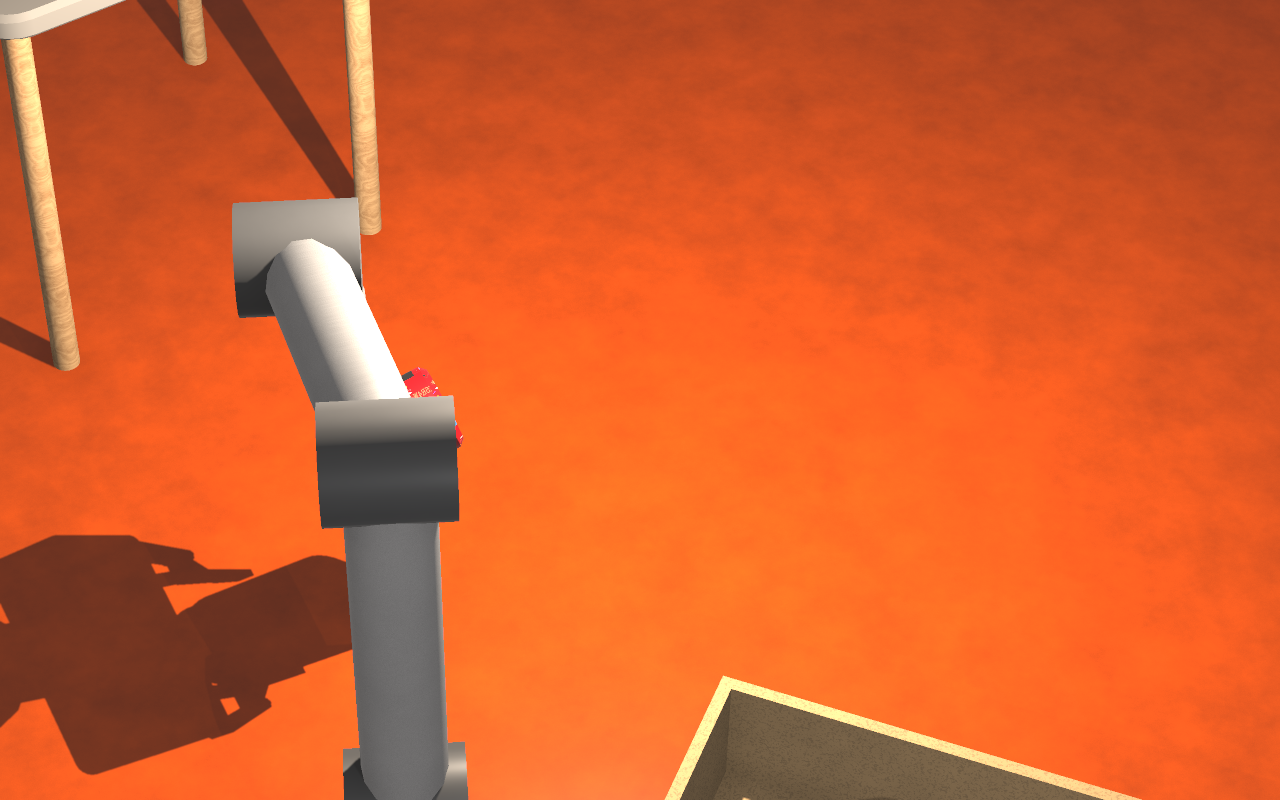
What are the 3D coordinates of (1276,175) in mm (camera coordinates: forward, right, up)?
(3368, 732, 258)

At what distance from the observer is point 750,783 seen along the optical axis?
2706mm

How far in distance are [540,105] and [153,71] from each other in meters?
0.463

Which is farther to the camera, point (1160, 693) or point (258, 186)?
point (258, 186)

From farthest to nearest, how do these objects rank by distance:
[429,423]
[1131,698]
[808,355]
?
[808,355] → [1131,698] → [429,423]

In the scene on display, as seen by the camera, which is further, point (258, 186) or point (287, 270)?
point (258, 186)

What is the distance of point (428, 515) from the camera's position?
2.199m

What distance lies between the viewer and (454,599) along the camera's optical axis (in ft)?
9.409

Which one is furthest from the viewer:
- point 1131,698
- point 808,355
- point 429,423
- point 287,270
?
point 808,355

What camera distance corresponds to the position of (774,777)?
2.696m

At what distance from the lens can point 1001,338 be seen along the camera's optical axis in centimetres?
315.8

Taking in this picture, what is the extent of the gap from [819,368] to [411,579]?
946 mm

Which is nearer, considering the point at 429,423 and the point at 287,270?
the point at 429,423

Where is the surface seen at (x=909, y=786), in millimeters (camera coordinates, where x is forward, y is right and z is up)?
(2635, 242, -348)

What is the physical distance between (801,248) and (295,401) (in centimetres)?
59.9

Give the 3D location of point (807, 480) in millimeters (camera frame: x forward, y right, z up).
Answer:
(2996, 171, -82)

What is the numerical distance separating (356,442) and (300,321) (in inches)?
7.63

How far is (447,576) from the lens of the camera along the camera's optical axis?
289.0cm

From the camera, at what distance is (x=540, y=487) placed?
2.981m

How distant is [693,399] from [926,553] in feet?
1.039

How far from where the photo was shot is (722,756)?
8.790 feet

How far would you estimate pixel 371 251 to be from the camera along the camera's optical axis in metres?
3.241

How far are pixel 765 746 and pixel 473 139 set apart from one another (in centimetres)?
99.4
